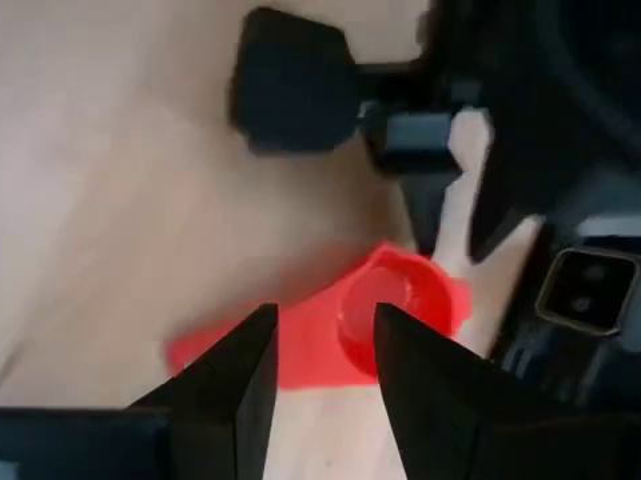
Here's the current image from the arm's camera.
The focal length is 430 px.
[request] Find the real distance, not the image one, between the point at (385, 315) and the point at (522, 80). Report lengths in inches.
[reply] ~3.1 inches
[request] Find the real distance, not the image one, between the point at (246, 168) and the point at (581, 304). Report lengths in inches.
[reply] ~7.6 inches
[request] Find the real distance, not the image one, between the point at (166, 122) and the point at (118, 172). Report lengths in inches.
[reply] ~1.2 inches
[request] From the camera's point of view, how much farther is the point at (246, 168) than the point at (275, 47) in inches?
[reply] ~2.2 inches
